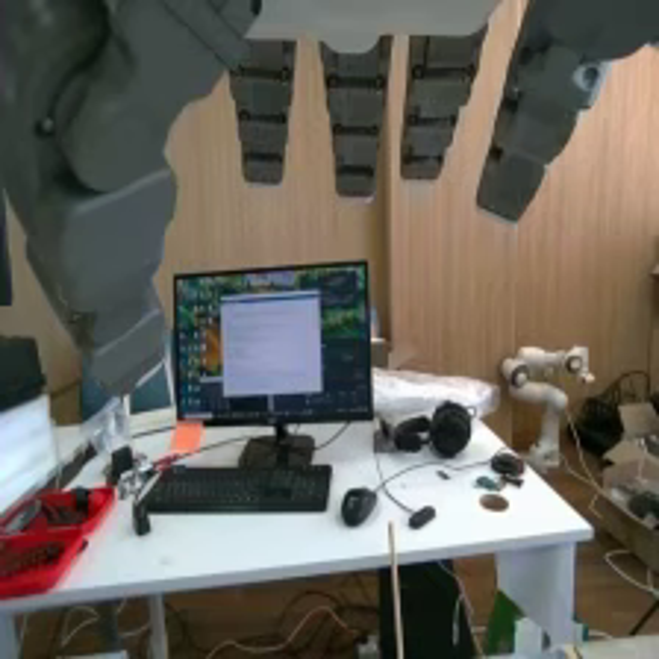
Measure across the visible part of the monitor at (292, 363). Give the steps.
True span ≈ 54.1 cm
Edges: (178, 368), (370, 360)
Span in the image = √((370 − 178)² + (368 − 360)²) = 192 px
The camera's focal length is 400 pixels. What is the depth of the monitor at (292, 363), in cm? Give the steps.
Distance from the camera = focal length × true span ÷ span in the image = 400 × 54.1 ÷ 192 = 112.7 cm
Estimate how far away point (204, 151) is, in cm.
252.1
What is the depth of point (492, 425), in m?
2.705
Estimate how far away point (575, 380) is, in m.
2.790
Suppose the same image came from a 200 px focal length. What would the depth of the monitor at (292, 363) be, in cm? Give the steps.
Distance from the camera = focal length × true span ÷ span in the image = 200 × 54.1 ÷ 192 = 56.4 cm
